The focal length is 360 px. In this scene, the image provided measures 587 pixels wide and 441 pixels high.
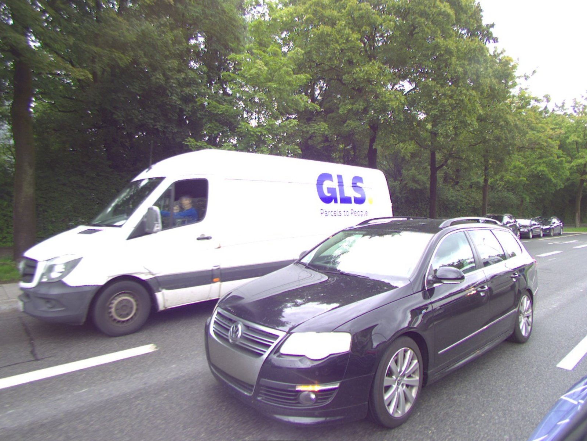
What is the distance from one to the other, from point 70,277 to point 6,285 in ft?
14.5

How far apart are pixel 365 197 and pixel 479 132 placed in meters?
17.1

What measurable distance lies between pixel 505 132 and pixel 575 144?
2584 cm

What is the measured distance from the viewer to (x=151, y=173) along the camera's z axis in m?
5.75

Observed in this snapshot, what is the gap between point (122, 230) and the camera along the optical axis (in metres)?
4.64

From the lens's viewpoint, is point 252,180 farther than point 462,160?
No

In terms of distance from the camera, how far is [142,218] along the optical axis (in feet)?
15.8

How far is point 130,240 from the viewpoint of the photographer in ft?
15.4

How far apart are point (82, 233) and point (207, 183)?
203 centimetres

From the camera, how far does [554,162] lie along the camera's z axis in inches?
1202

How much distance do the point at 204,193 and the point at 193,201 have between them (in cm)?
58

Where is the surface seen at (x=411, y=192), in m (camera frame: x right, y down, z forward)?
(9.76, -2.21, 30.45)

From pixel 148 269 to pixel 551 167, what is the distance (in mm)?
34611

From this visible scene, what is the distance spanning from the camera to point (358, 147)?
29266mm

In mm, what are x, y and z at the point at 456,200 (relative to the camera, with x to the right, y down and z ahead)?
(15899, -1884, 36074)

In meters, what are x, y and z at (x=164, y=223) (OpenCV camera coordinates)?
(-1.72, 0.04, 4.78)

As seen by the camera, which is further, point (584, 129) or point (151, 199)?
point (584, 129)

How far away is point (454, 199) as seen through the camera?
35.1m

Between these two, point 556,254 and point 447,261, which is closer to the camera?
point 447,261

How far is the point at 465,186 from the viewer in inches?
1526

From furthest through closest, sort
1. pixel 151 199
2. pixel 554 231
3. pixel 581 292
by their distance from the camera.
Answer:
pixel 554 231 → pixel 581 292 → pixel 151 199

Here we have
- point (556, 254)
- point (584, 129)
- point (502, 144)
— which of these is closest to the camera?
point (556, 254)

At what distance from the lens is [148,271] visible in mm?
4776
